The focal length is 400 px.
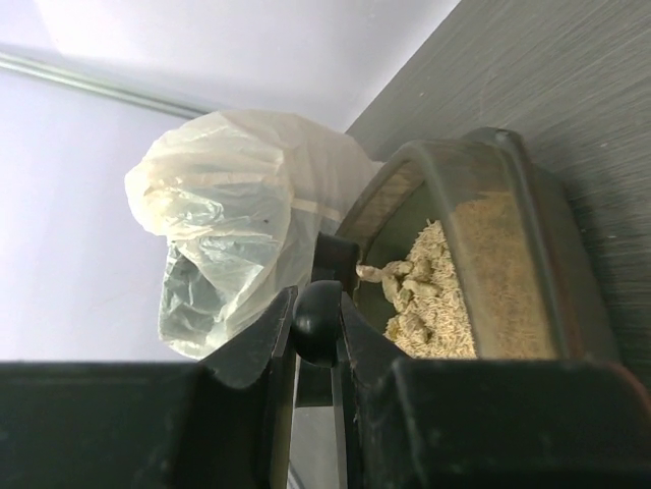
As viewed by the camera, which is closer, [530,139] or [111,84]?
[530,139]

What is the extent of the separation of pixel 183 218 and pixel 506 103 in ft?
0.999

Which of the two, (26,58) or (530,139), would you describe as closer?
(530,139)

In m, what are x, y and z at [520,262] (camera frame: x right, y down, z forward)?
(0.109, 0.007, 0.217)

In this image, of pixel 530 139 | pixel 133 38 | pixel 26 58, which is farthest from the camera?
pixel 26 58

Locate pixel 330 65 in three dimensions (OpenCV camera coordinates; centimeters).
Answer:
(1.7, -31.8, 69.0)

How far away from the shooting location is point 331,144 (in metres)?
0.438

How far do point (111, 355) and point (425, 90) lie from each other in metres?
0.769

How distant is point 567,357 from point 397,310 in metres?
0.237

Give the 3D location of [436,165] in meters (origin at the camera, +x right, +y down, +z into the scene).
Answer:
(0.073, -0.052, 0.249)

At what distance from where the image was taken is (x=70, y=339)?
797mm

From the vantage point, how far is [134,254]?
85.2cm

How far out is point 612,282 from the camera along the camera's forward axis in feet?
0.778

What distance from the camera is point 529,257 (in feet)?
0.715

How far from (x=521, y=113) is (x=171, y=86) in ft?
2.390

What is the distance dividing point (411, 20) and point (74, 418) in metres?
0.646

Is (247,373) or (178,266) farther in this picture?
(178,266)

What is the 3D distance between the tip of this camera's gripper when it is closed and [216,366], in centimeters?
7.5

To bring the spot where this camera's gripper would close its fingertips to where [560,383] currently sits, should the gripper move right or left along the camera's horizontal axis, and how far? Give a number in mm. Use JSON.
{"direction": "right", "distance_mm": 23}

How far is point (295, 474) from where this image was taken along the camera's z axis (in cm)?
75.9

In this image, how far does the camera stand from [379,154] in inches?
25.57

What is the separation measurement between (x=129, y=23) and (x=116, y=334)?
586mm

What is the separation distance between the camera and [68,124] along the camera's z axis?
0.840 meters

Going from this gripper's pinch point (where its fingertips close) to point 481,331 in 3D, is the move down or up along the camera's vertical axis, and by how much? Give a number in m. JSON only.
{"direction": "down", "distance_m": 0.024}

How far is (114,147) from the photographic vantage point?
2.831 feet

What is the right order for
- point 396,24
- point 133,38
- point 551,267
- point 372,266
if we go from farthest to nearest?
point 133,38 > point 396,24 > point 372,266 > point 551,267

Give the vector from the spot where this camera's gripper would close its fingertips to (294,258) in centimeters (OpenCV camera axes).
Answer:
(-2.3, -0.9, 25.1)
